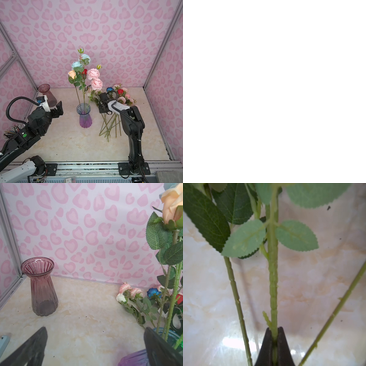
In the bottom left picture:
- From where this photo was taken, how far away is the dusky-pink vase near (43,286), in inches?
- Approximately 14.3 in
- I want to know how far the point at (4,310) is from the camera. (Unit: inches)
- Approximately 17.1 in
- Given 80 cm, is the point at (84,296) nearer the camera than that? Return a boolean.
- True
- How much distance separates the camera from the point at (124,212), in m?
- Approximately 0.469 m
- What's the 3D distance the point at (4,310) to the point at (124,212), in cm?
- Approximately 65.2 cm
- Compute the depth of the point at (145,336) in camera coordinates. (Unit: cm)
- Approximately 9.2 cm
